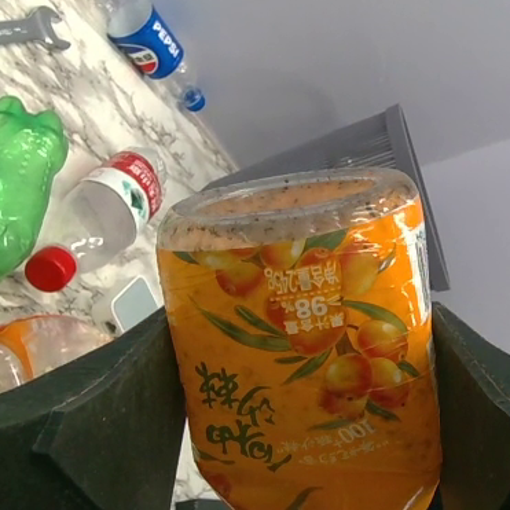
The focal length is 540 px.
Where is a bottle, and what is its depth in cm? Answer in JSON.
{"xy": [300, 348], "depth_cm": 10.4}
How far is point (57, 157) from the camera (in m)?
0.389
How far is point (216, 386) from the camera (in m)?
0.110
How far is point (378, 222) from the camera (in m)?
0.105
